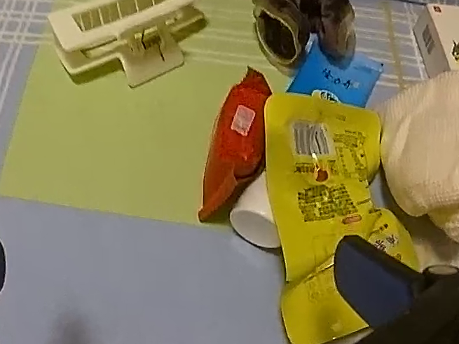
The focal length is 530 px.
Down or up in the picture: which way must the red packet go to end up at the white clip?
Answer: Up.
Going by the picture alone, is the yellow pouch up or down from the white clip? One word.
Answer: Down.
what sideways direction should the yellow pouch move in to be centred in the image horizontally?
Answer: Left.
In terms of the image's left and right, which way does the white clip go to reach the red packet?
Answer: Right.
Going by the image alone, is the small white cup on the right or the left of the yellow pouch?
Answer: Left.
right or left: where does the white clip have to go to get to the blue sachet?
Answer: Right.
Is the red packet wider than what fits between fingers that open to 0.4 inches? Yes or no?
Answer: Yes.
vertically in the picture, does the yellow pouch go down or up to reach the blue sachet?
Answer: Up.
